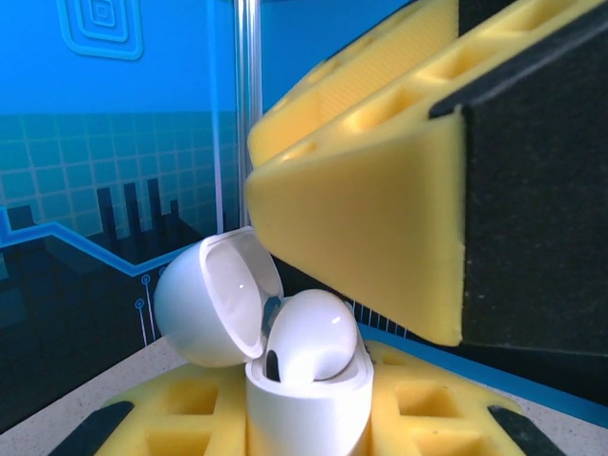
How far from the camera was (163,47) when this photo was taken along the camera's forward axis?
58.9 centimetres

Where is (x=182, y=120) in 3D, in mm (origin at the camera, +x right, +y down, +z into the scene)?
(-212, -188, 647)

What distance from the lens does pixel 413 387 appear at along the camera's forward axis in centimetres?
6.6

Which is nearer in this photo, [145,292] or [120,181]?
[120,181]

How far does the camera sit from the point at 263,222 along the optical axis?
6.5 centimetres

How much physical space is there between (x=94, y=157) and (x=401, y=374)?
575 millimetres

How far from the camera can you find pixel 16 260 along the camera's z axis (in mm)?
469

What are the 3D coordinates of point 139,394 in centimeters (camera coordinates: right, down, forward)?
(-2.9, 2.9, 6.5)

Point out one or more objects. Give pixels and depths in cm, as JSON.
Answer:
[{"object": "white charging case", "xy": [305, 412], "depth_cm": 5.2}]

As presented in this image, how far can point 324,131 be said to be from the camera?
0.058m

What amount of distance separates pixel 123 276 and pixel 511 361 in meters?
0.659

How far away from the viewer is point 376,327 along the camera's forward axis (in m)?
0.747

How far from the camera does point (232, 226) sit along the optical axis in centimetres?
80.6

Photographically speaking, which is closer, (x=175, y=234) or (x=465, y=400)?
(x=465, y=400)

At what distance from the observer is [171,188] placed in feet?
2.139

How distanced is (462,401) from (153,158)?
63.2 centimetres

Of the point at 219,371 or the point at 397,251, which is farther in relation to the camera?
the point at 219,371

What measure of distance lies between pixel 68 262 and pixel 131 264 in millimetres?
102
